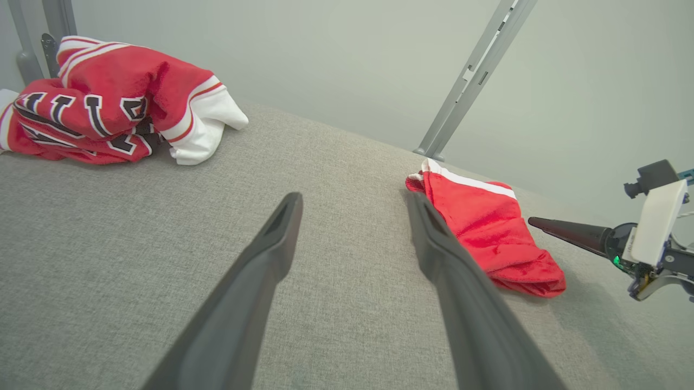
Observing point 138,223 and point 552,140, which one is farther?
point 552,140

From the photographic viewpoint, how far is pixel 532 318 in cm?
25.8

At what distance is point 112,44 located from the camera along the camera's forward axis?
0.790 ft

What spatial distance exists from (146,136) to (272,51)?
19.48 inches

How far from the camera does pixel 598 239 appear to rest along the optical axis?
261mm

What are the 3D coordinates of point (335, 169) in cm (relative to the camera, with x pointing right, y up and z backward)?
(-1.3, 2.1, -34.0)

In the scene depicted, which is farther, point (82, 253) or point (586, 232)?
point (586, 232)

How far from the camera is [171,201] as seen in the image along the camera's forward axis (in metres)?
0.23

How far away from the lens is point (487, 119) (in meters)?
0.75

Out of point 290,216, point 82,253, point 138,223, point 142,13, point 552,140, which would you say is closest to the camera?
point 290,216

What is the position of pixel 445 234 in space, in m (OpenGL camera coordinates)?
(0.031, -0.015, -0.083)

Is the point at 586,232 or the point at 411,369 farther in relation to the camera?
the point at 586,232

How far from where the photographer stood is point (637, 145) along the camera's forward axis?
0.77 m

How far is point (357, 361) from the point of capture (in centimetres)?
18.6

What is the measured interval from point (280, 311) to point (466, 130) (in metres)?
0.75

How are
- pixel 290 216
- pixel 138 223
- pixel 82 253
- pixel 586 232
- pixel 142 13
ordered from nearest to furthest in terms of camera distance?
pixel 290 216, pixel 82 253, pixel 138 223, pixel 586 232, pixel 142 13

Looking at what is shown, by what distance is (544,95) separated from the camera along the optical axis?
701 millimetres

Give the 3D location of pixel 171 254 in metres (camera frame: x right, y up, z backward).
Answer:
(-0.133, -0.052, -0.198)

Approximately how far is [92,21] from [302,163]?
2.449 feet

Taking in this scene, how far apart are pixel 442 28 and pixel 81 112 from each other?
26.78 inches

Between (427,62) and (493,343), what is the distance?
720mm

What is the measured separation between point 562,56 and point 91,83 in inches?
35.45

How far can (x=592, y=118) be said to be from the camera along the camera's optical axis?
73.1cm
